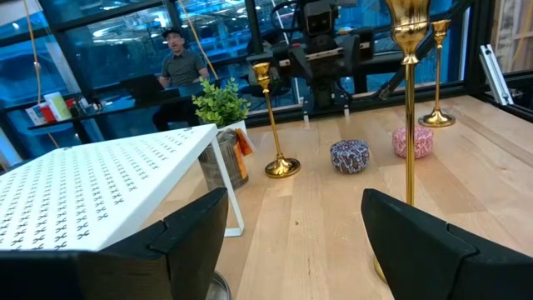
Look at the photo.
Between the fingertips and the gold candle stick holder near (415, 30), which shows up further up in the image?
The gold candle stick holder near (415, 30).

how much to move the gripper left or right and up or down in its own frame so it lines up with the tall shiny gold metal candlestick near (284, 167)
Right: 2 centimeters; down: 14 centimeters.

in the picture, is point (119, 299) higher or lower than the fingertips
Lower.

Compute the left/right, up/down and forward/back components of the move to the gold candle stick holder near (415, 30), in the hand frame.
Right: 9 centimeters; up: 7 centimeters; forward: 11 centimeters.

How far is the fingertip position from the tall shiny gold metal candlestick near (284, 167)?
Approx. 39 centimeters.

